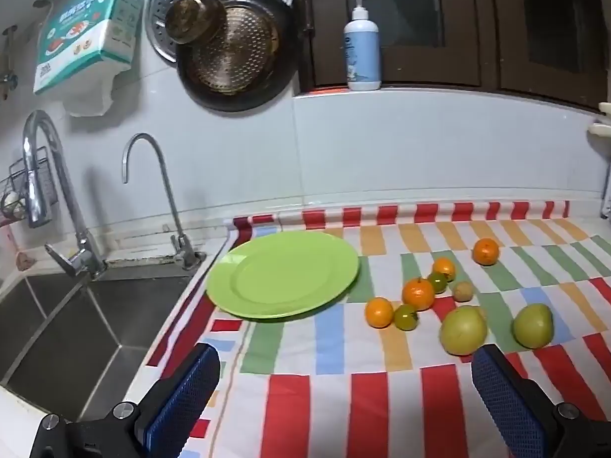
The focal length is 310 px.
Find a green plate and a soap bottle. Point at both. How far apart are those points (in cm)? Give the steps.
Green plate: pixel (289, 272), depth ≈ 44.3 cm
Soap bottle: pixel (361, 34), depth ≈ 41.5 cm
Gap across the image ≈ 41.5 cm
Depth gap = 44.3 - 41.5 = 2.8 cm
Straight-line distance = √(gap across the image² + depth gap²) = √(41.5² + 2.8²) = 41.6 cm
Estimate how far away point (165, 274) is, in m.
0.506
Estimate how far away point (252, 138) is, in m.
0.504
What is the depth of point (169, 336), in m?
0.338
